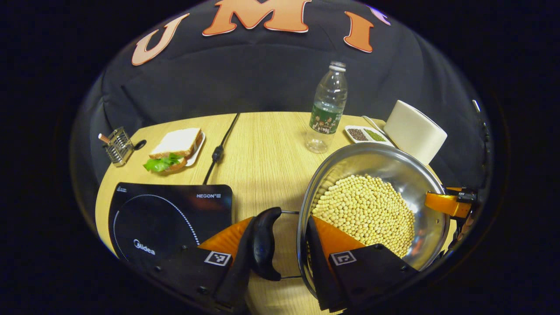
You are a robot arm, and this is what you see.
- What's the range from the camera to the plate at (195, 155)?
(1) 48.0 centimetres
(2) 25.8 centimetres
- (2) 25.8 centimetres
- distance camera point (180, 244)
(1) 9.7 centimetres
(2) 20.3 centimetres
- (1) 9.7 centimetres
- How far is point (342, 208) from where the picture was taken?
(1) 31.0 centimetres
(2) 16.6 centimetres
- (2) 16.6 centimetres
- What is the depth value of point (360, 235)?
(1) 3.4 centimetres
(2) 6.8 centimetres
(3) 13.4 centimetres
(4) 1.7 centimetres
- (3) 13.4 centimetres
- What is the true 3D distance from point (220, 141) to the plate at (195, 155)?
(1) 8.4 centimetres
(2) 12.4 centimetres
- (1) 8.4 centimetres
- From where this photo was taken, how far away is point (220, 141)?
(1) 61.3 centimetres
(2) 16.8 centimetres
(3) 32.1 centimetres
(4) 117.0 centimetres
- (3) 32.1 centimetres
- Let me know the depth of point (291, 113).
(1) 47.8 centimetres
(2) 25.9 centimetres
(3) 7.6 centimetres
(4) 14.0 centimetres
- (1) 47.8 centimetres
